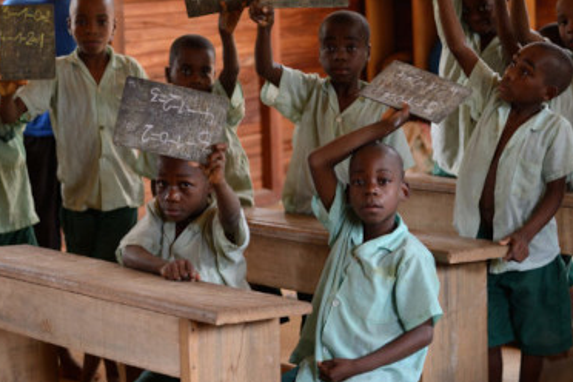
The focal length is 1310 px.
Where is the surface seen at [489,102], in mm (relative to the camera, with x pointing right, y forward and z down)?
(582, 3773, -255)

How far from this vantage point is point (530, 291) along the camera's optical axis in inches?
143

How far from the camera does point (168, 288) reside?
2.96 metres

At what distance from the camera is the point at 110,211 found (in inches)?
165

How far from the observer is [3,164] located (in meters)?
4.23

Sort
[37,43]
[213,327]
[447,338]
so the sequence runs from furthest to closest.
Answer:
[37,43] > [447,338] > [213,327]

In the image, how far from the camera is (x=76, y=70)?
13.8 ft

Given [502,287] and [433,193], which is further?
[433,193]

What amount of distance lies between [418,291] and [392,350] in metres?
0.15

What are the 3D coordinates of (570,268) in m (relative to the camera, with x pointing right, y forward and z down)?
(0.94, 4.38, 0.26)

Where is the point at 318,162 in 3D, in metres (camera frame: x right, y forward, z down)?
(0.08, 3.26, -0.07)

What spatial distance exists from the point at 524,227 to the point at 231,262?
83 cm

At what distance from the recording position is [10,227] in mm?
4215

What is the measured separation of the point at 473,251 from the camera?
3348mm

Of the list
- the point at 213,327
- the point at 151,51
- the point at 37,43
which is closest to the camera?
the point at 213,327

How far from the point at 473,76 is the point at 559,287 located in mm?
657

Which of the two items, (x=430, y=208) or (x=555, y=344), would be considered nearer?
(x=555, y=344)

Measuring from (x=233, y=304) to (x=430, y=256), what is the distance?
1.99 feet

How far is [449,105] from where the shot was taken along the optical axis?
3.33 m

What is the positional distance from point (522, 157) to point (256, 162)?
4.26m

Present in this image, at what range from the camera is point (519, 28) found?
4397mm

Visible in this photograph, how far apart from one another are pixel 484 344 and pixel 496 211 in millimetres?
373
